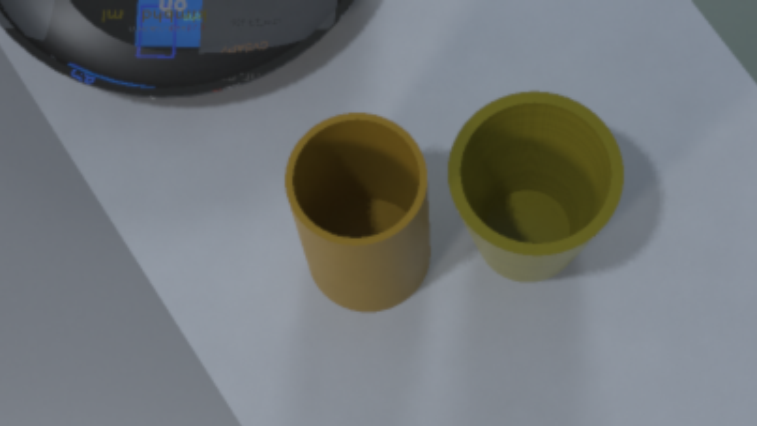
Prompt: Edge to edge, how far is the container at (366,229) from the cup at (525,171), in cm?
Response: 0.7 cm.

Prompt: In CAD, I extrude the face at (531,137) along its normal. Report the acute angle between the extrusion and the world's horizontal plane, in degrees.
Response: 10°.

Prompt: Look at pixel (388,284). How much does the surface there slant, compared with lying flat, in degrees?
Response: 90°.

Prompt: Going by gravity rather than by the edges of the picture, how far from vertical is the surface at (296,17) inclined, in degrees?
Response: 62°.

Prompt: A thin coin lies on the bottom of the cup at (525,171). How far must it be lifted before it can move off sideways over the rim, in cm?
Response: 5.9 cm.

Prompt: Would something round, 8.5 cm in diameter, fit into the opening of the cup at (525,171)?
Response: Nope.

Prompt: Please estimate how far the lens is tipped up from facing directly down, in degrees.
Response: 21°.

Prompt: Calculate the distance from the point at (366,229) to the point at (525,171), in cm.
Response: 6.7 cm.

